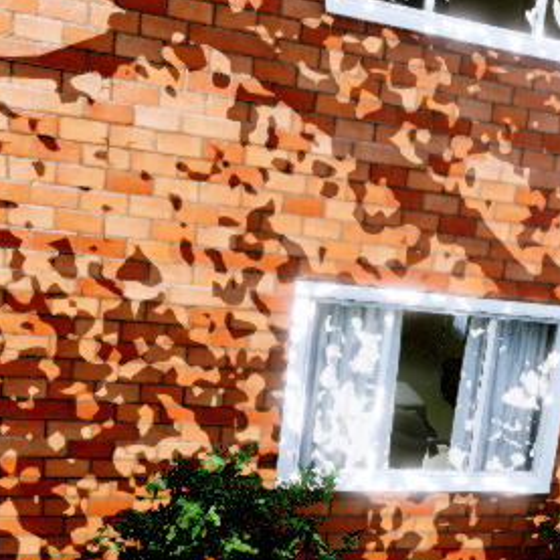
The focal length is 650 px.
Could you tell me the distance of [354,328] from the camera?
14.3 ft

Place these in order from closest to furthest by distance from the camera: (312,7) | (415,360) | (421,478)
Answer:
(312,7)
(421,478)
(415,360)

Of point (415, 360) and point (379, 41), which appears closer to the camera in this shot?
point (379, 41)

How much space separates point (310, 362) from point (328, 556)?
51.4 inches

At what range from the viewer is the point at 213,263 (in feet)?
13.5

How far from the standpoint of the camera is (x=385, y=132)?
13.3 feet

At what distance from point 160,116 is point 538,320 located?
275 cm

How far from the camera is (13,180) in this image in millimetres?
4005

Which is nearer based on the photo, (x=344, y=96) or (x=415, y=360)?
(x=344, y=96)

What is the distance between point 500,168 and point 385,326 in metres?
1.29

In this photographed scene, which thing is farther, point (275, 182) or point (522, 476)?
point (522, 476)

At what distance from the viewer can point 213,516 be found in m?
3.19

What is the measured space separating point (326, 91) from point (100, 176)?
4.58 ft

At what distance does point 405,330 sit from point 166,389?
32.2ft

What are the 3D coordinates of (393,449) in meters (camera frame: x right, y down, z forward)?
(0.99, 1.47, 5.40)

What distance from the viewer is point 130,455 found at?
425cm

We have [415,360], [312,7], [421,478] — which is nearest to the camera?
[312,7]

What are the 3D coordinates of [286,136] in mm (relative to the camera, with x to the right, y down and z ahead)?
(77, -852, 4029)

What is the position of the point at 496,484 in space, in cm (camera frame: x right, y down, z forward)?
(157, 149, 440)

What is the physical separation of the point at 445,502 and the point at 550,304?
160 cm

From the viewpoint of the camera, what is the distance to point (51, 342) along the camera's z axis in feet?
13.6

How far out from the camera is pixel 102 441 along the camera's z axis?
13.9ft

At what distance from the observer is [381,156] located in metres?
4.07
